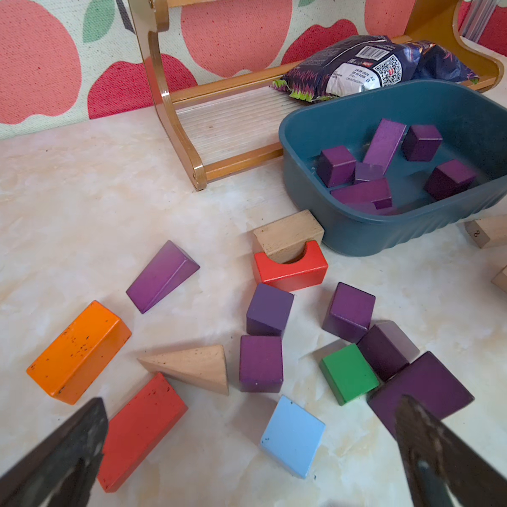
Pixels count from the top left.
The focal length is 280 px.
Q1. Moving your eyes upward from the bottom of the picture, which do you hit first: the light-blue block at (x=290, y=440) or the purple cube at (x=346, y=323)?
A1. The light-blue block

Q2. Viewed upside down, would the light-blue block at (x=290, y=440) look higher in the photo than the purple cube at (x=346, y=323)?
A2. Yes

Q3. From the camera's view, to sweep the purple cube at (x=346, y=323) away from the gripper, do you sweep to the left?
A3. No

